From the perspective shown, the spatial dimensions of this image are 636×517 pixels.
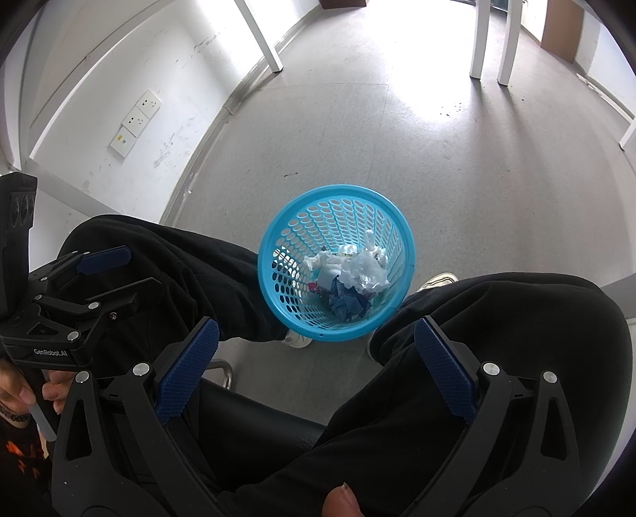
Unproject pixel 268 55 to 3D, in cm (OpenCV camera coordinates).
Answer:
(-24.4, -100.0, 93.2)

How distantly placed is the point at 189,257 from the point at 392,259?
37.9 centimetres

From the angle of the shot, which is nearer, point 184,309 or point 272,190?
point 184,309

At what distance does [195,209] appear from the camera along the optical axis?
86.0 cm

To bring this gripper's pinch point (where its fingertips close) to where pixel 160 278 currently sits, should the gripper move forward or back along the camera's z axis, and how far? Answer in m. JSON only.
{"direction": "forward", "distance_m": 0.097}

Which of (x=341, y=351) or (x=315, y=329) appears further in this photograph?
(x=341, y=351)

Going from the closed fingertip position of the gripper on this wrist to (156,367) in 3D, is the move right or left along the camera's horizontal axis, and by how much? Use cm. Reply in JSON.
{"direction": "left", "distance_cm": 5.5}

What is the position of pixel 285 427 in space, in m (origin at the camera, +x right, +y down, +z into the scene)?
(-0.031, 0.177, 0.199)

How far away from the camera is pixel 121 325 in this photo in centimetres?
16.7

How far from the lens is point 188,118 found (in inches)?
31.13

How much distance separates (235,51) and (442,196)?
1157 millimetres

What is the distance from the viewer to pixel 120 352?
15.5 cm

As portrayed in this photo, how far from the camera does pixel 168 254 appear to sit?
0.24 m

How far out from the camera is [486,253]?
0.55 m

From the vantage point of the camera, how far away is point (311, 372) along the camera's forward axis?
0.57 meters

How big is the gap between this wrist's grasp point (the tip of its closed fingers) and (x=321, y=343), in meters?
0.50

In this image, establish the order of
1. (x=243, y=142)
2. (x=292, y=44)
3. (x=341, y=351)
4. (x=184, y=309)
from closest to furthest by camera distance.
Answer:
(x=184, y=309) → (x=341, y=351) → (x=243, y=142) → (x=292, y=44)

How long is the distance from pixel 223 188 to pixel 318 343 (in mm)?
641

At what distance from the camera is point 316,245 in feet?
1.90

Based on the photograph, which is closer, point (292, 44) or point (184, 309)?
point (184, 309)

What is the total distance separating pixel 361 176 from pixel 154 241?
0.62m

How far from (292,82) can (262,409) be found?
1.25 meters

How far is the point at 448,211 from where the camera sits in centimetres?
60.9

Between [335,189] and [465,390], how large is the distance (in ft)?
1.33

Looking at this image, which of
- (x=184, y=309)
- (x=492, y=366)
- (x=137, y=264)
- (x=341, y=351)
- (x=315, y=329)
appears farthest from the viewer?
(x=341, y=351)

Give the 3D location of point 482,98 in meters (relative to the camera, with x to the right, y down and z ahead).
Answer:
(0.695, -0.639, 0.689)

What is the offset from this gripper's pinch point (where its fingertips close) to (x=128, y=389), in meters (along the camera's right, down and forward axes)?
(-0.057, 0.004, -0.082)
